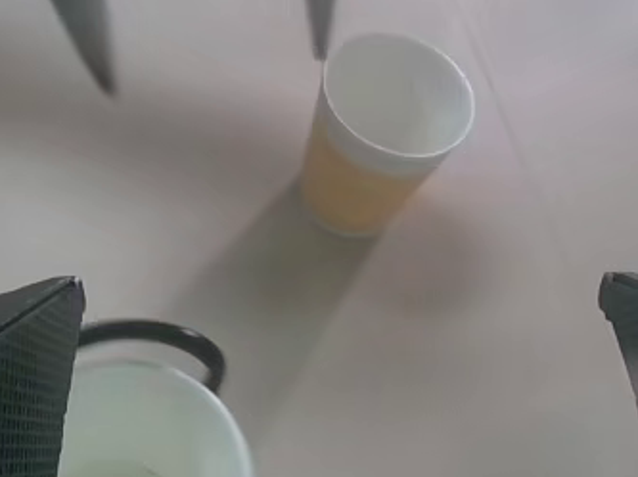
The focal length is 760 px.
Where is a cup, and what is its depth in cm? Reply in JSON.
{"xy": [393, 110], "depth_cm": 37.0}
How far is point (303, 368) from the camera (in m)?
0.352
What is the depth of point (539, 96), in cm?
47.6
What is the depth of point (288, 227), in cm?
38.7
